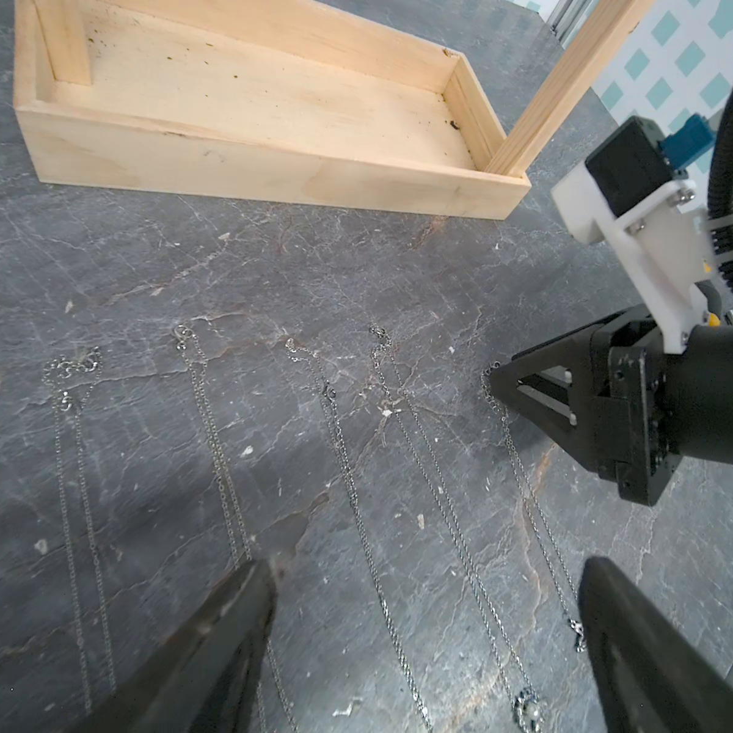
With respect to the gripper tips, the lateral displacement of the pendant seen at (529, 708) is 5 centimeters right.
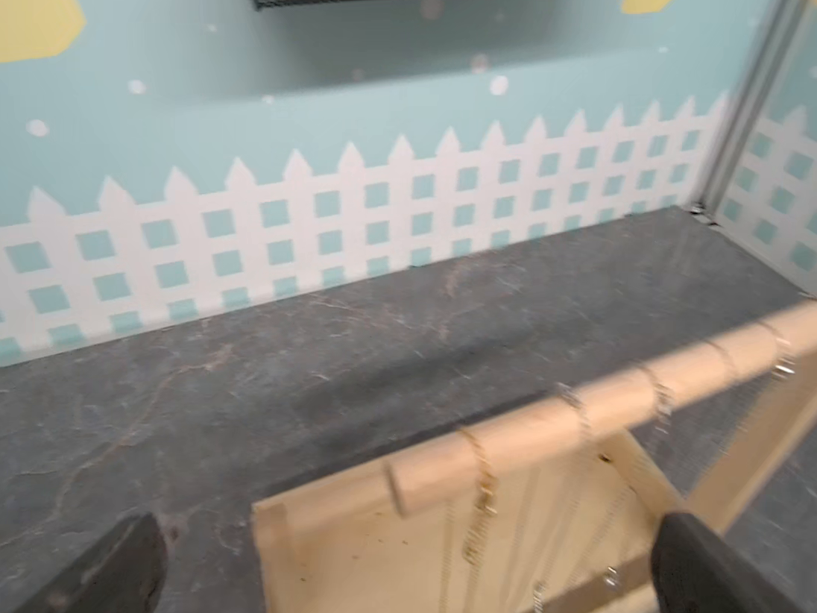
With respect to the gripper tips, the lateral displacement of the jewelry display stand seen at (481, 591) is 6 centimeters right.
